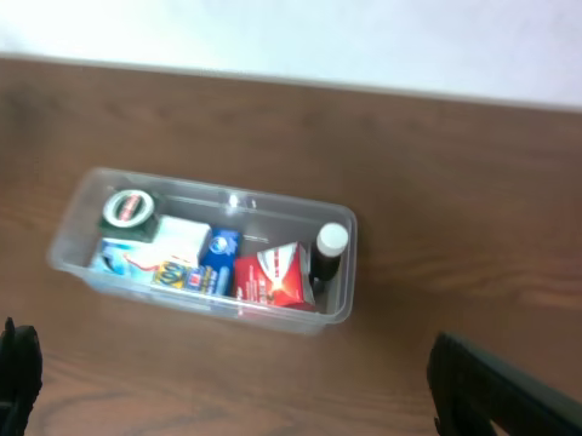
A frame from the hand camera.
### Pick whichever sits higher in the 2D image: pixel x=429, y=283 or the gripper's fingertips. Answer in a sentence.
Pixel x=429, y=283 is higher in the 2D image.

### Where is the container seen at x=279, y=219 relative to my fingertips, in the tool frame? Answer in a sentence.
Move the gripper 0.052 m to the right, 0.129 m down and 0.358 m forward.

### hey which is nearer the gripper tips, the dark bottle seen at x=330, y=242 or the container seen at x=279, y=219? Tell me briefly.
The dark bottle sits closer.

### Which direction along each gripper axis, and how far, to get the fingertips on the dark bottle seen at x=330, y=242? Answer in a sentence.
Go 0.096 m to the right, 0.119 m down and 0.281 m forward.

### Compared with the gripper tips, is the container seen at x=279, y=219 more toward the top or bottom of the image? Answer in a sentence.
The container seen at x=279, y=219 is nearer the top of the image than the gripper tips.

